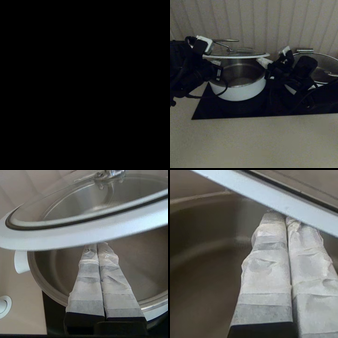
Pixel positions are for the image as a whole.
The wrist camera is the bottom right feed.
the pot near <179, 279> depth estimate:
39 cm.
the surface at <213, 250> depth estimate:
43 cm.
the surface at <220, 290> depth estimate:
39 cm.
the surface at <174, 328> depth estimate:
33 cm.
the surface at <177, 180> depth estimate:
65 cm.
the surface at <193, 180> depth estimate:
68 cm.
